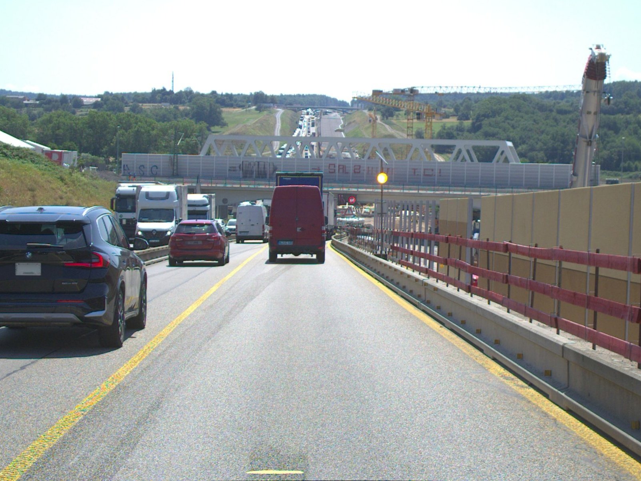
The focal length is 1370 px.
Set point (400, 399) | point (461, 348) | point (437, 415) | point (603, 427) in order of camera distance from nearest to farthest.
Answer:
1. point (603, 427)
2. point (437, 415)
3. point (400, 399)
4. point (461, 348)

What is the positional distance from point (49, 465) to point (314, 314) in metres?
13.3

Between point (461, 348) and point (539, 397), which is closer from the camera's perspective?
point (539, 397)

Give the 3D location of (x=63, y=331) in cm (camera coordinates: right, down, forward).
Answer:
(-275, 96, 1470)

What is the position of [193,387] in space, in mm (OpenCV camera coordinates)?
(-1130, 1301, 12225)

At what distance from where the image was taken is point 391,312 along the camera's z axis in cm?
2222

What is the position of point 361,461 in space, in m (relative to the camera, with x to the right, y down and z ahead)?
(0.26, 1.38, 8.61)

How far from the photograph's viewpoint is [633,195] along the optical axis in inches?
1419

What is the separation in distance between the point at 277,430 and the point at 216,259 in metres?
33.7

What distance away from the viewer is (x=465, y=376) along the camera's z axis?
44.0ft

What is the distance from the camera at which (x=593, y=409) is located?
10264 mm

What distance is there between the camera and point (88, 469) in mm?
8257

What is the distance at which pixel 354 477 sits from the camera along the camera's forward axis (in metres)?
8.12

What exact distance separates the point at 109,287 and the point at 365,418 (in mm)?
4878

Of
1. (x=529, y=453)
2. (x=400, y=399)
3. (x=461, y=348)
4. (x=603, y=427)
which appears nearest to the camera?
(x=529, y=453)

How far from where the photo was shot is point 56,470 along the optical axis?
8.13 m

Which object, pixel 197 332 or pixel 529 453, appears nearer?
pixel 529 453

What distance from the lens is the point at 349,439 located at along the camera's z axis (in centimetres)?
942

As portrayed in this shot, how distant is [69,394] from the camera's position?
38.3 ft

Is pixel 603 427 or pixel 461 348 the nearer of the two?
pixel 603 427

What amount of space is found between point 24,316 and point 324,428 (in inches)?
213

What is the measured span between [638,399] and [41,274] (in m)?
7.26

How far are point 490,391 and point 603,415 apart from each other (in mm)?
2416
